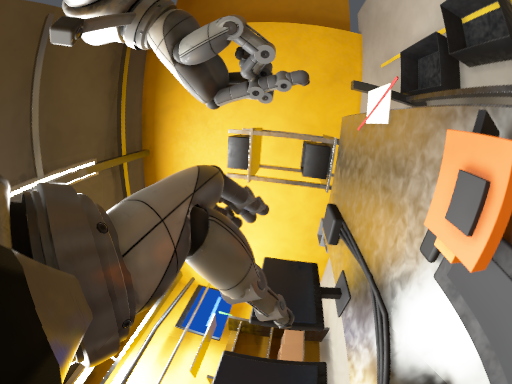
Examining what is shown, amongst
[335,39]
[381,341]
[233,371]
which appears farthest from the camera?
[335,39]

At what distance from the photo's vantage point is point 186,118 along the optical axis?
3.366m

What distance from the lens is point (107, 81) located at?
90.98 inches

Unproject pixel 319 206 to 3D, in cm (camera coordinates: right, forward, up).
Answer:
(118.3, 349.4, -27.0)

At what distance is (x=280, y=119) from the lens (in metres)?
3.112

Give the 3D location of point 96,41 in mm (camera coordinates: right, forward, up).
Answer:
(-177, 116, 167)

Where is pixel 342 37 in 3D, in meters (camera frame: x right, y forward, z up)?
(1.504, 2.400, 2.686)

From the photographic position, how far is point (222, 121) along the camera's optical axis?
3.284 meters

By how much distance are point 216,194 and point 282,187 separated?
11.231 feet

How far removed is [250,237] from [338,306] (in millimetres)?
3156

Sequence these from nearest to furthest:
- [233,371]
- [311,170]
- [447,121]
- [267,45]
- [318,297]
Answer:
[267,45], [447,121], [233,371], [318,297], [311,170]

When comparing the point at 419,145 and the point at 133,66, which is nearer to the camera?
the point at 419,145

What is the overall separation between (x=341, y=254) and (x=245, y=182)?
266.8cm

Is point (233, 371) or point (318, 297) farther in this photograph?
point (318, 297)

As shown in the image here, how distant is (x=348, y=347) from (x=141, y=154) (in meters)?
4.065

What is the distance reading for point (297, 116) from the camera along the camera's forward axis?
304.6cm

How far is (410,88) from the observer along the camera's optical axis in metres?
1.187

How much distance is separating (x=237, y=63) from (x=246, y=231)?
3233mm

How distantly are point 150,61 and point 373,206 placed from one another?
4570 mm

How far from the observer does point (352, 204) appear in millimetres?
1038

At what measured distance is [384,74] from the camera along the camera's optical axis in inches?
71.28

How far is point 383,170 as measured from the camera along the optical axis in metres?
0.693

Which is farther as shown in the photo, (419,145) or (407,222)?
(407,222)
